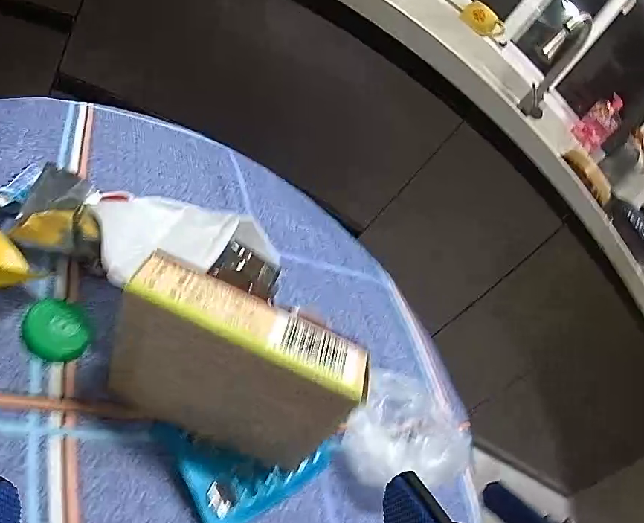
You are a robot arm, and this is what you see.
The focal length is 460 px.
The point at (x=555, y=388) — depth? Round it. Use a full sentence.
From where the picture was taken, the point at (x=555, y=388) is about 124cm away.
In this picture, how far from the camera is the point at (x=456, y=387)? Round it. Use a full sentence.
The estimated depth of the point at (x=456, y=387) from the camera is 125cm.
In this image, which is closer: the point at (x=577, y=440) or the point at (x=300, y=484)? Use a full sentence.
From the camera's viewpoint, the closer of the point at (x=577, y=440) and the point at (x=300, y=484) is the point at (x=300, y=484).
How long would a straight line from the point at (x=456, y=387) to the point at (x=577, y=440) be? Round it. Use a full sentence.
The point at (x=456, y=387) and the point at (x=577, y=440) are 66cm apart.
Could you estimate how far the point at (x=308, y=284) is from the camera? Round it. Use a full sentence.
In this image, the depth of the point at (x=308, y=284) is roughly 38cm.
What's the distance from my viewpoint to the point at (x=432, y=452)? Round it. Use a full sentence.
The camera is separated from the point at (x=432, y=452) by 31cm.
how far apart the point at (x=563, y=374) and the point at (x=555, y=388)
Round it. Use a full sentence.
The Euclidean distance from the point at (x=563, y=374) to the point at (x=555, y=388) measures 7cm.
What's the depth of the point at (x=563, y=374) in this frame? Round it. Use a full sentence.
The z-distance from the camera to the point at (x=563, y=374) is 120cm.
